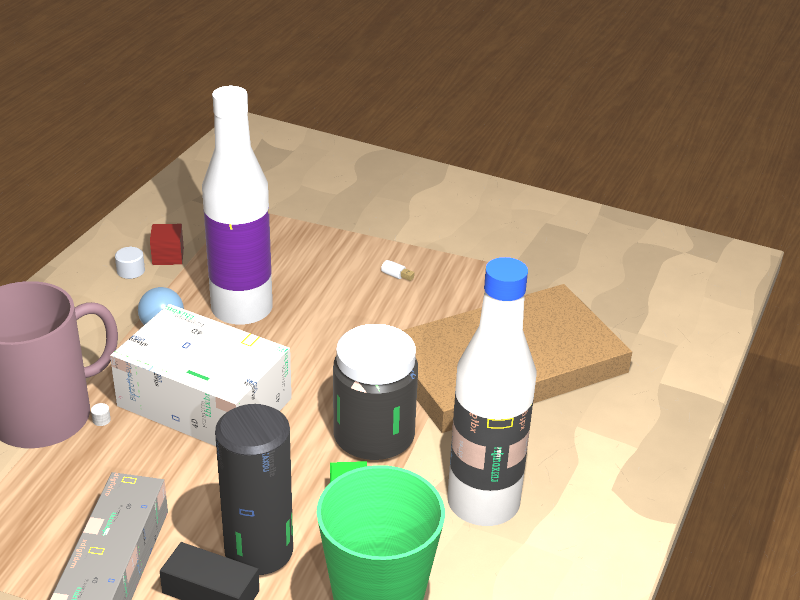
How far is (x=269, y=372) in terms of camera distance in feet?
3.47

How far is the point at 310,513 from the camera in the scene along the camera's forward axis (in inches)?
39.52

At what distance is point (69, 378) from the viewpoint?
1.04 metres

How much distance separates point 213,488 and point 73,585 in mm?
163

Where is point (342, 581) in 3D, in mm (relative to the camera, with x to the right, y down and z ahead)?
(-40, 196, 866)

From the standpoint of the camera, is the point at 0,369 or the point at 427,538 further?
the point at 0,369

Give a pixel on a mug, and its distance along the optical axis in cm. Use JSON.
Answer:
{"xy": [45, 363], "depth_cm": 100.8}

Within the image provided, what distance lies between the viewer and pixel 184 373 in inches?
41.19

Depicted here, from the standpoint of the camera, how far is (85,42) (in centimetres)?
323.0

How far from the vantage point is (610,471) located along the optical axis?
1.05 meters

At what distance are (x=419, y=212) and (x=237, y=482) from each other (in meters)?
0.55

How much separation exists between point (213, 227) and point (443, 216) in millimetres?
313

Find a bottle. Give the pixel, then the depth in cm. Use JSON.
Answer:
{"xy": [493, 404], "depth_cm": 92.2}

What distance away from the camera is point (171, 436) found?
1071 millimetres

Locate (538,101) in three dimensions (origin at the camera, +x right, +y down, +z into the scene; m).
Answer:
(0.338, -0.485, 3.044)

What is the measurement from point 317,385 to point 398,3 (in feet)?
8.29

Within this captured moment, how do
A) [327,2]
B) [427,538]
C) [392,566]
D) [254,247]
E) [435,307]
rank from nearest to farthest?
[392,566] → [427,538] → [254,247] → [435,307] → [327,2]

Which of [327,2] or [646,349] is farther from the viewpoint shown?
[327,2]

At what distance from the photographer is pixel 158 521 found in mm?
975
